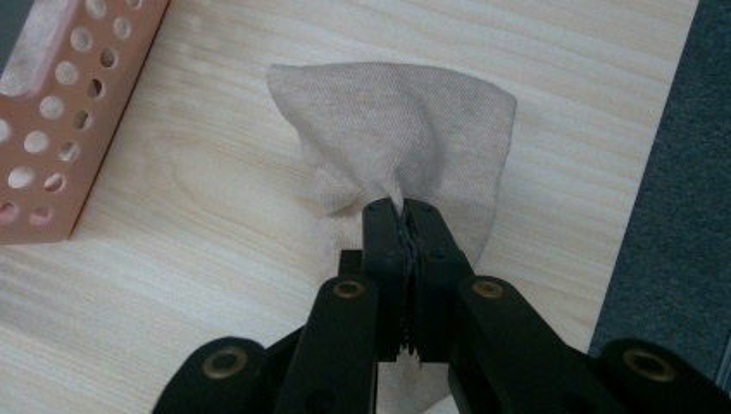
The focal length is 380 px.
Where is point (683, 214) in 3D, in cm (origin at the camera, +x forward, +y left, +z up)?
(80.4, -68.9, -1.8)

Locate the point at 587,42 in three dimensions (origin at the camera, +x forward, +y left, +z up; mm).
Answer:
(175, -104, 77)

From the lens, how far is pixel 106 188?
184 mm

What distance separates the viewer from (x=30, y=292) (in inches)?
7.13

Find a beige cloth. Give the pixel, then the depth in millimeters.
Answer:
[406, 137], 121 millimeters

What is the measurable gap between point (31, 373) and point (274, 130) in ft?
0.536

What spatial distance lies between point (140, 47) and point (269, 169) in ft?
0.286

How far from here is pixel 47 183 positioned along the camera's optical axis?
16.1 centimetres

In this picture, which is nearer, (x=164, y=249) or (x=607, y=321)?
(x=164, y=249)

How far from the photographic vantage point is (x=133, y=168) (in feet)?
0.603

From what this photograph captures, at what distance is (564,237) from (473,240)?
0.056 metres

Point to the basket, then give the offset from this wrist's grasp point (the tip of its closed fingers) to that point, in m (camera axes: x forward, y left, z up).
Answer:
(64, 111), offset (0.040, 0.132, 0.046)

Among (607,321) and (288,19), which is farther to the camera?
(607,321)

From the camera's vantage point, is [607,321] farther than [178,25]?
Yes

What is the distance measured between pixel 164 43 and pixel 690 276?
40.39 inches

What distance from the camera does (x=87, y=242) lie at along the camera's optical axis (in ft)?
0.596

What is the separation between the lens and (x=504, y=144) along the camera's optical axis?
142 millimetres

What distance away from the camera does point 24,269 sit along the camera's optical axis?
18.2cm

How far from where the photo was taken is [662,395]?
50 millimetres
